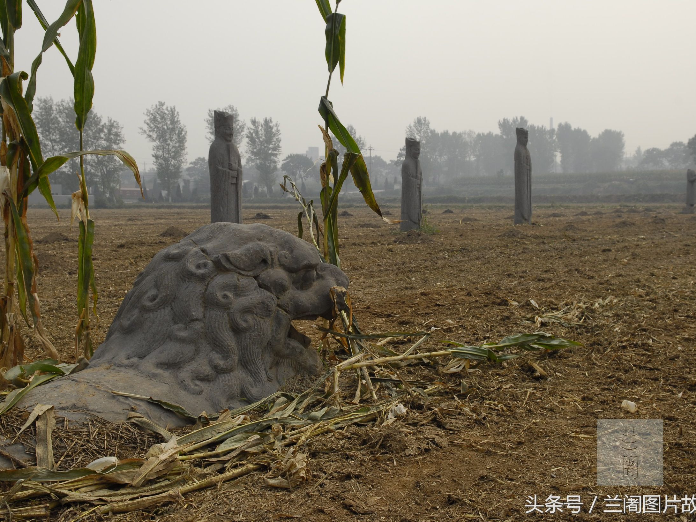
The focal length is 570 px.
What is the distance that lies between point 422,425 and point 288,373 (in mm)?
928

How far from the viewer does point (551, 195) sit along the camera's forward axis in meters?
43.0

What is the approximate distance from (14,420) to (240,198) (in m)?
8.44

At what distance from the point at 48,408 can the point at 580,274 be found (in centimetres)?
653

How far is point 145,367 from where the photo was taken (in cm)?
286

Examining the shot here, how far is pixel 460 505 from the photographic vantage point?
2111mm

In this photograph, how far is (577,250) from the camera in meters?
10.1

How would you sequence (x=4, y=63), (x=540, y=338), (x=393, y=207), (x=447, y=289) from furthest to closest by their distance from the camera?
(x=393, y=207) > (x=447, y=289) > (x=540, y=338) > (x=4, y=63)

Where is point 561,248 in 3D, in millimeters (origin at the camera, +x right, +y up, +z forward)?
(3913, 226, 10501)

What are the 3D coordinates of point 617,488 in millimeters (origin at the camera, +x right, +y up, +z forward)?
(1023, -864, 2176)

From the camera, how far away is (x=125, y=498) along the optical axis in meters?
2.11

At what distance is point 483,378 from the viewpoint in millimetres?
3587

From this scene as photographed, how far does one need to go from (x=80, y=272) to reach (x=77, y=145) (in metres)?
49.9

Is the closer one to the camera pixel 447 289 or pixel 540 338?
pixel 540 338

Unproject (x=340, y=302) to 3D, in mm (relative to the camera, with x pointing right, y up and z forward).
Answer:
(-46, -262, 3562)

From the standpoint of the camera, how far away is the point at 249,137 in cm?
5854

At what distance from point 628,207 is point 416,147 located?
17366 millimetres

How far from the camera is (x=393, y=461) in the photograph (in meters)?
2.48

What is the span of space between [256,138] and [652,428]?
190 ft

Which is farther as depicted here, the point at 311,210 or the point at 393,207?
the point at 393,207

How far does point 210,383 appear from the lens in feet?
9.75

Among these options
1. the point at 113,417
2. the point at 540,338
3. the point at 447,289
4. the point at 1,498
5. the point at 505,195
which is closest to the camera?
the point at 1,498

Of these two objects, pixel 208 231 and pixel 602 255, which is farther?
pixel 602 255
